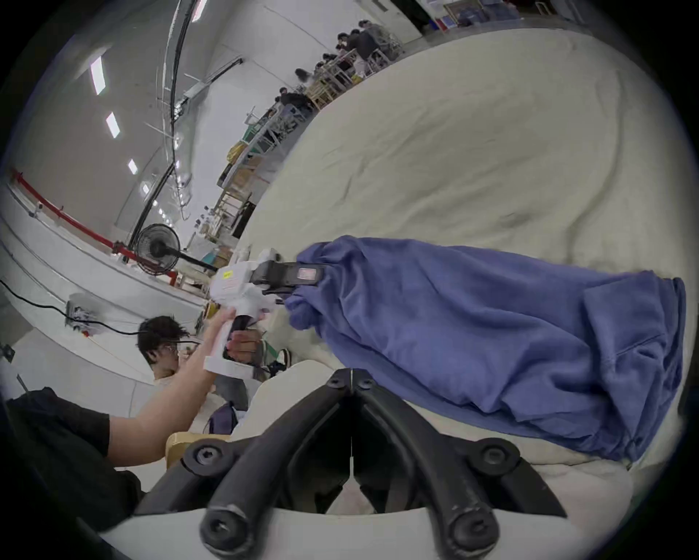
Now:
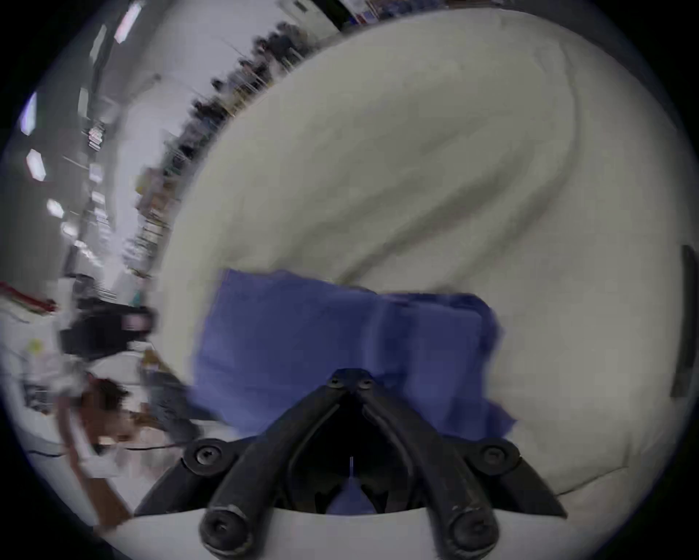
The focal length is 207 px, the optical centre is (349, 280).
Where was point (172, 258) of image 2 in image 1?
[264, 225]
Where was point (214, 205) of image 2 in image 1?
[319, 186]
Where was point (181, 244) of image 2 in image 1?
[277, 214]
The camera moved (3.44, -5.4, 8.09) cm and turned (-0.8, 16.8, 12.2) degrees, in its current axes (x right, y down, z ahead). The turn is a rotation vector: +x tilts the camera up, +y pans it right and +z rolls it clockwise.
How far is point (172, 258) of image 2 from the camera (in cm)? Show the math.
In image 1: (264, 225)
Lens distortion: too large to triangulate
Depth by eye ≈ 57.1 cm
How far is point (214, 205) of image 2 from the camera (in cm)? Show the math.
In image 1: (319, 186)
Lens distortion: too large to triangulate
Depth by eye ≈ 42.7 cm
